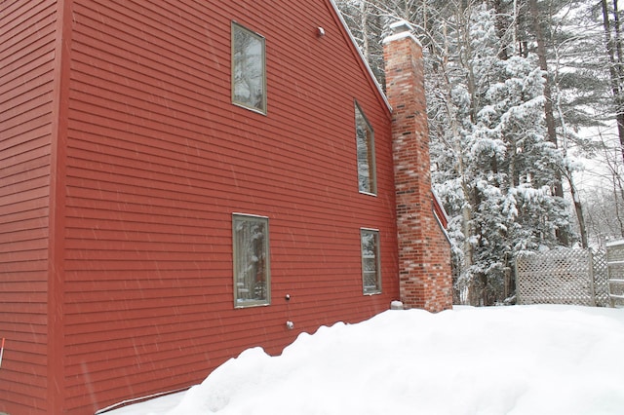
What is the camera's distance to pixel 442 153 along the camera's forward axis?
19.2 m

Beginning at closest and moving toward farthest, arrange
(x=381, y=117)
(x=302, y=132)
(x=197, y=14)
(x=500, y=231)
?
(x=197, y=14) → (x=302, y=132) → (x=381, y=117) → (x=500, y=231)

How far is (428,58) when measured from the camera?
65.6ft

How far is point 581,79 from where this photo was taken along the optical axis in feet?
71.0

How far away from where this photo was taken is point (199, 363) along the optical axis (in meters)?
6.52

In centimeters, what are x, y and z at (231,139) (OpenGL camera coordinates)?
(-121, 102, -752)

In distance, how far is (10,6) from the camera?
20.7 feet

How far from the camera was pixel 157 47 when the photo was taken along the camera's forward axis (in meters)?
6.59

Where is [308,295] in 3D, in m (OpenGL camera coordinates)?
(-0.06, -1.56, -8.83)

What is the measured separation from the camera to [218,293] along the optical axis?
692 cm

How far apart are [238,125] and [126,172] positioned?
221cm

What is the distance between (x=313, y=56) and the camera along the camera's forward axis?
32.3 ft

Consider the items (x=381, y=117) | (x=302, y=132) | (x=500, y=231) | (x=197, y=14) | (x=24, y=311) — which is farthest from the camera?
(x=500, y=231)

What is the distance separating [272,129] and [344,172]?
2411 mm

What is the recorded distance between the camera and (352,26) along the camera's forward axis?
76.3 feet

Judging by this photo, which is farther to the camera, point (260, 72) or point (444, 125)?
point (444, 125)

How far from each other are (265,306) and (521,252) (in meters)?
11.1

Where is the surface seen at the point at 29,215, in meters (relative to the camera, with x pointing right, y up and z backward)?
(-3.08, -0.09, -5.45)

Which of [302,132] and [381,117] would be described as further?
[381,117]

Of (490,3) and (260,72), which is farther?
(490,3)

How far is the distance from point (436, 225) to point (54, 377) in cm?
956

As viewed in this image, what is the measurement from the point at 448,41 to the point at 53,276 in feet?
60.1

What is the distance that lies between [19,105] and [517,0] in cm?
1841
